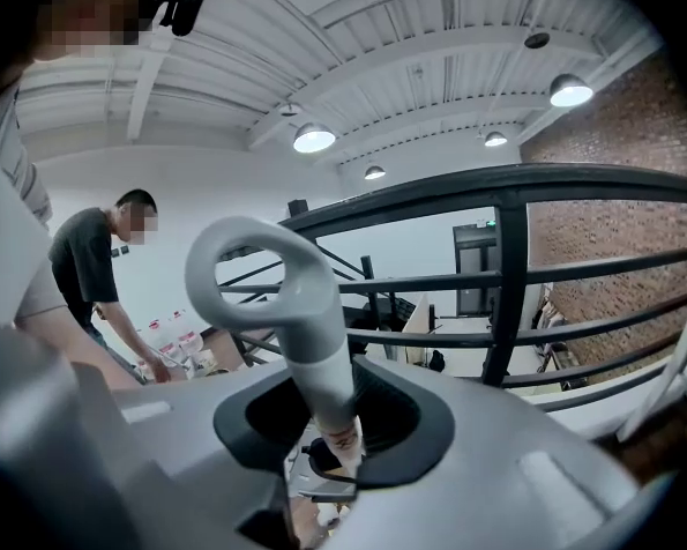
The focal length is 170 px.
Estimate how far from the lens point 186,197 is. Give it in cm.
167.5 centimetres
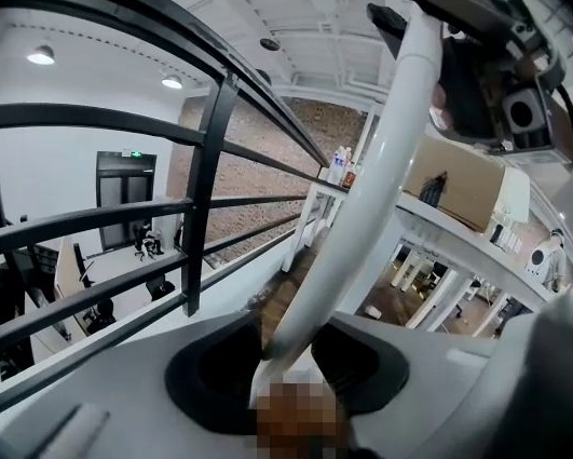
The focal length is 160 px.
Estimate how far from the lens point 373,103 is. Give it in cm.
239.4 centimetres
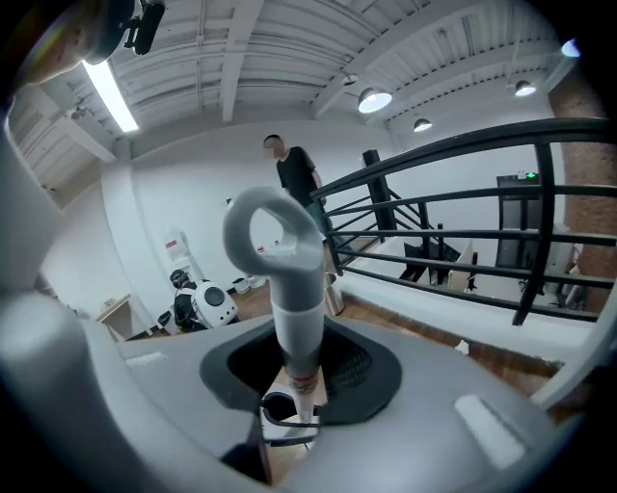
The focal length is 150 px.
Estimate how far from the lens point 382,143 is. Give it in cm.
387.5 centimetres
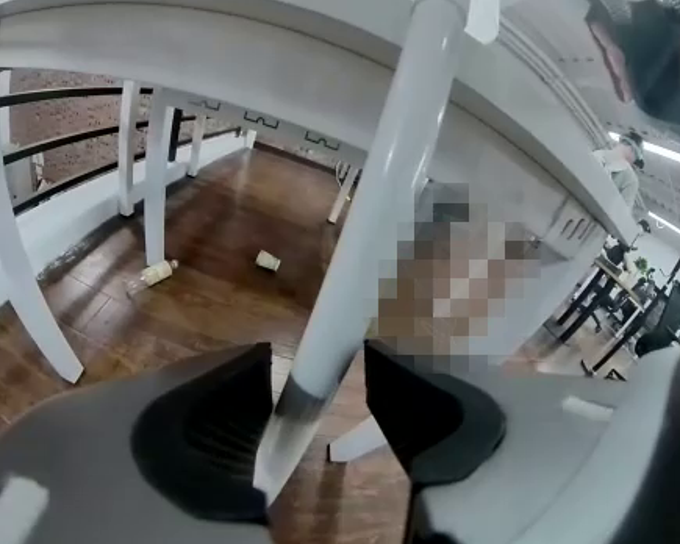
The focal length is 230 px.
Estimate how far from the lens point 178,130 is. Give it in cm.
117.5 centimetres
